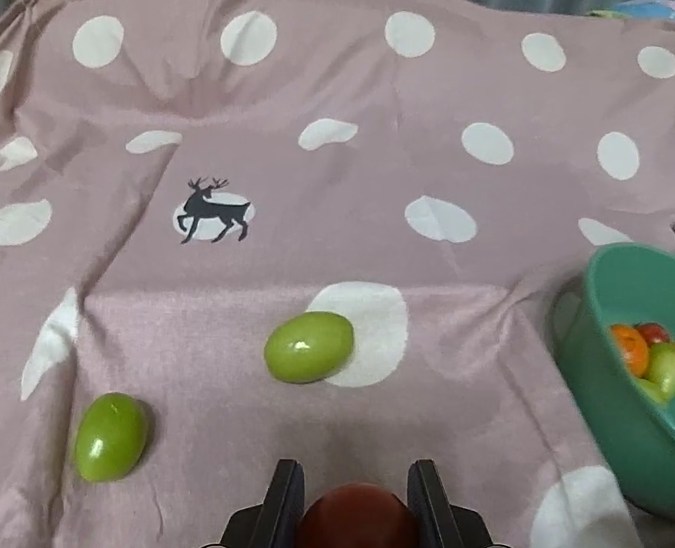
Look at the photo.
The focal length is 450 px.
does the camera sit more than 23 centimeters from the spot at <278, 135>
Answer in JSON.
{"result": true}

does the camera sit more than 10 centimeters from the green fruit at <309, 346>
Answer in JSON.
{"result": true}

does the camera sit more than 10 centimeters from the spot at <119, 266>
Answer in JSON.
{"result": true}

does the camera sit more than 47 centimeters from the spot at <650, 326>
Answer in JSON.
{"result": false}

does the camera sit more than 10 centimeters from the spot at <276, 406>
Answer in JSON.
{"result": true}

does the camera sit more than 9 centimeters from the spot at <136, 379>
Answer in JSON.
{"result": true}

